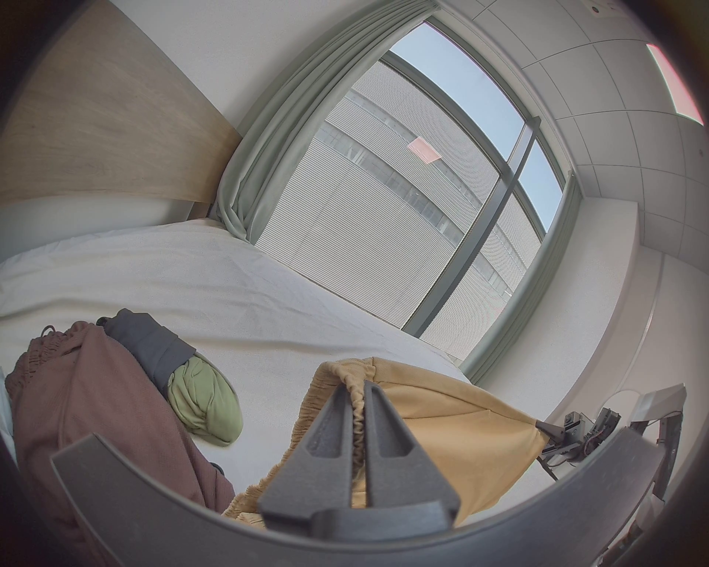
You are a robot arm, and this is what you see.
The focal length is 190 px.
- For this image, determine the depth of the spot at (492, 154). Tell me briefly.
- The camera is 3.9 ft from the spot at (492, 154).
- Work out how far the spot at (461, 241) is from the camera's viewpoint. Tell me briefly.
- Maybe 4.6 ft.
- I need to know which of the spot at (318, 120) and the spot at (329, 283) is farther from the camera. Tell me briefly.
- The spot at (329, 283) is the farther one.
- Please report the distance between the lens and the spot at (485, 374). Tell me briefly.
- Maybe 5.3 ft.
